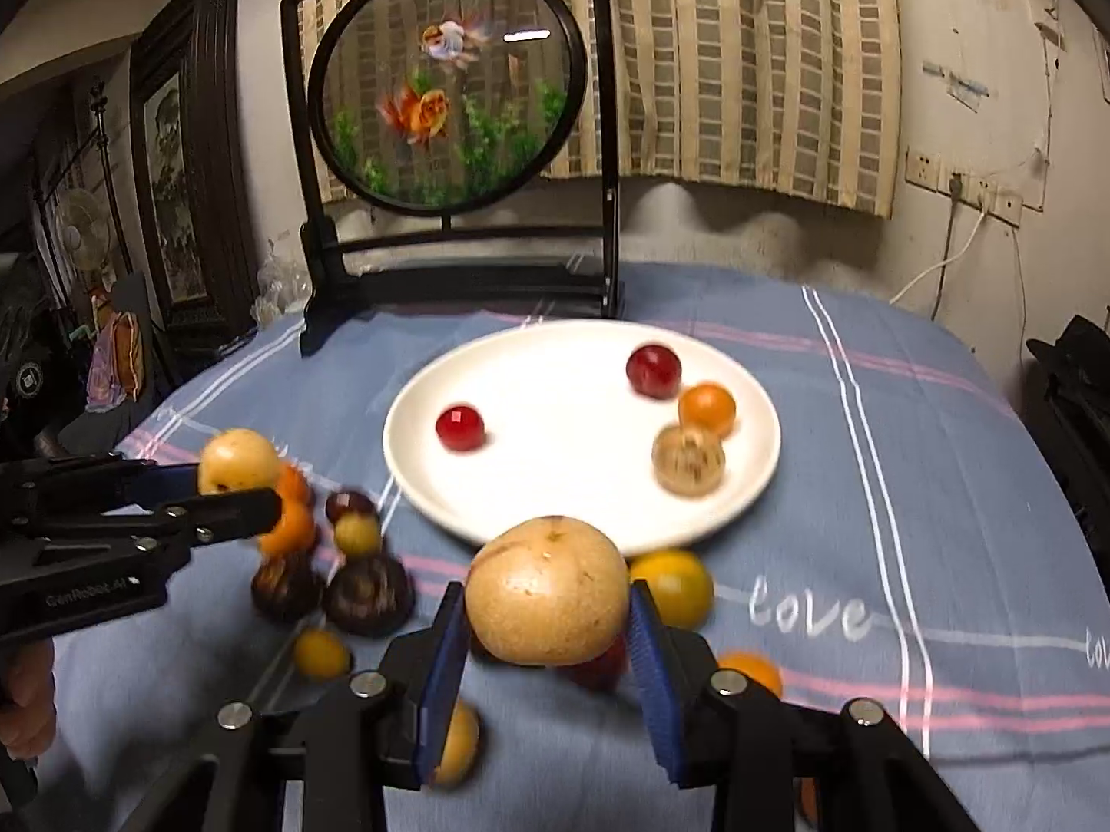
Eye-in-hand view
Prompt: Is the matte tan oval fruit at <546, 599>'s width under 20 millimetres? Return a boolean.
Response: false

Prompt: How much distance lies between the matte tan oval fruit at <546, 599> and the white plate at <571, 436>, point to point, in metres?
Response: Estimated: 0.228 metres.

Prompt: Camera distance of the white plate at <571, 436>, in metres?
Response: 0.321 metres from the camera.

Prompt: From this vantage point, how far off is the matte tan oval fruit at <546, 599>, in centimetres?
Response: 9.9 centimetres from the camera.

